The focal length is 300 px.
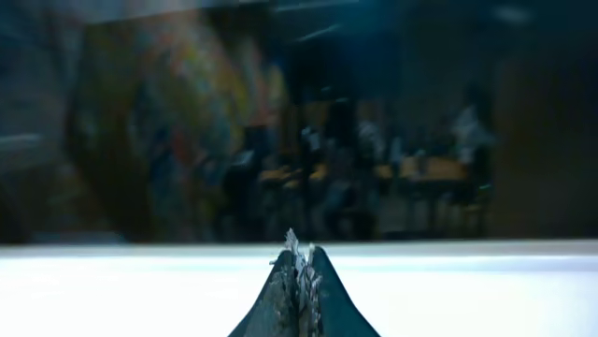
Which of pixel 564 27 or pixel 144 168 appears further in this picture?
pixel 144 168

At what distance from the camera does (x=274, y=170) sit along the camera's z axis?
582 millimetres

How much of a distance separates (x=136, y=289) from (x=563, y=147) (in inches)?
32.30

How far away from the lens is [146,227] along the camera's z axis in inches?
25.12

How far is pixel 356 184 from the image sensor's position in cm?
57.1

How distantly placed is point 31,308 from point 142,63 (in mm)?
565

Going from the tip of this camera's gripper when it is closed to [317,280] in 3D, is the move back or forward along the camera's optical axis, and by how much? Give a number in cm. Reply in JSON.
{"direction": "back", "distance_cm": 2.2}

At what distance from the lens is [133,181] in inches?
24.38

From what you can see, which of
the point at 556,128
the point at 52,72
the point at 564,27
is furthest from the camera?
the point at 52,72

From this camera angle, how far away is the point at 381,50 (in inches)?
20.03

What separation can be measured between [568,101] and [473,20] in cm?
21.3

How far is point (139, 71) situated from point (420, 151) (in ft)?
1.76

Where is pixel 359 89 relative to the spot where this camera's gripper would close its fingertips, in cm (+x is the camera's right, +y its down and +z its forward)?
(11.0, -17.0, 43.5)

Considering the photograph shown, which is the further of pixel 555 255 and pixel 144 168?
pixel 144 168

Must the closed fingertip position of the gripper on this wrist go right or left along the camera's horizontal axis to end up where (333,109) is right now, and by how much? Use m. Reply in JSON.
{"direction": "right", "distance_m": 0.066}

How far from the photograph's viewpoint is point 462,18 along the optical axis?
1.583 feet

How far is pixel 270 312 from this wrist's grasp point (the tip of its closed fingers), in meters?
0.04

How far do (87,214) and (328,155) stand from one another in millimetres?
533

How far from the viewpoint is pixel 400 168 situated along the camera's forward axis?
55.6 centimetres

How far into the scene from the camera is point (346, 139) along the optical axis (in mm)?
554

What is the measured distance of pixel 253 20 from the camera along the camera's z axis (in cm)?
52.0

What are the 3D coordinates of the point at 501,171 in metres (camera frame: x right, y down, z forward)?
(0.367, 0.008, 0.538)

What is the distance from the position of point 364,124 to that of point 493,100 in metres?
0.22

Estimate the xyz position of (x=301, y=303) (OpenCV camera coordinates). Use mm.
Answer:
(1, 28, 63)

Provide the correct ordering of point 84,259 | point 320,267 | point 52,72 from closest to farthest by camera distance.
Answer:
1. point 320,267
2. point 52,72
3. point 84,259

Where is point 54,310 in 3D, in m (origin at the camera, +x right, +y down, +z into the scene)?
(-0.502, 0.297, 0.624)
